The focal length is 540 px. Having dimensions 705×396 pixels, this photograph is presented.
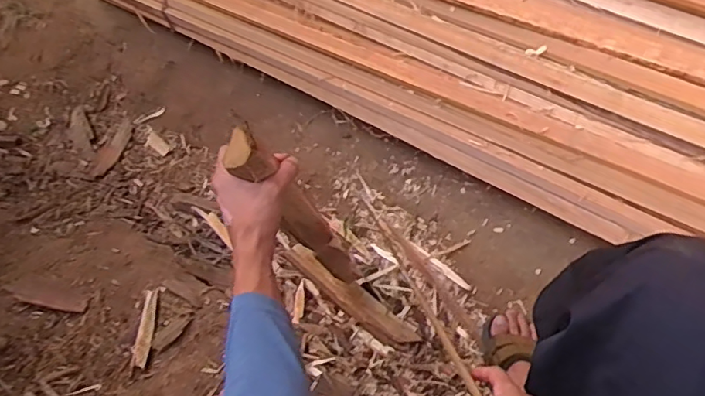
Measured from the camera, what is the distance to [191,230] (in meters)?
1.104

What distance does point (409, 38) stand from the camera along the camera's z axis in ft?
3.022

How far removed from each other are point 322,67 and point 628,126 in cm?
52.6

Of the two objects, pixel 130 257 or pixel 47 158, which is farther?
pixel 47 158

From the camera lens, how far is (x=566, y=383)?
50.1 cm

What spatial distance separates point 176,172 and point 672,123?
0.941 meters

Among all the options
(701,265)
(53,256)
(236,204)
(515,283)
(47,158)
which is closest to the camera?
(701,265)

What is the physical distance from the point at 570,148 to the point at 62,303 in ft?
2.967

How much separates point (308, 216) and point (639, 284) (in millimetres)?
410

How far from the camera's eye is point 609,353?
44.8cm

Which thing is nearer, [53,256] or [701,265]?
[701,265]

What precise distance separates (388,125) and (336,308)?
34.9 centimetres

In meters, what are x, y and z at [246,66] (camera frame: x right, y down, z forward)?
(-0.227, -0.280, 1.165)

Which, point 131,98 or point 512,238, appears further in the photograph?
point 131,98

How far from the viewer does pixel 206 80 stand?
1.236 metres

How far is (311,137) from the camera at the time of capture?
1125mm

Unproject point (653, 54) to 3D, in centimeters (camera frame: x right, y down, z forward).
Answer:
(40.8, -19.4, 73.7)

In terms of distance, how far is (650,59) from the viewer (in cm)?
73.6

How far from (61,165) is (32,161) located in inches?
3.14

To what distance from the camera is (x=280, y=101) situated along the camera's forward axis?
1.139m

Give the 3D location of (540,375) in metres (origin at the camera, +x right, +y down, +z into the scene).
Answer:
(0.177, 0.167, 0.513)

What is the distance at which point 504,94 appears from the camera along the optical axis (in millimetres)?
860

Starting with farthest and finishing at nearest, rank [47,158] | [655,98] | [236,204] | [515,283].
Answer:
[47,158] > [515,283] > [655,98] > [236,204]
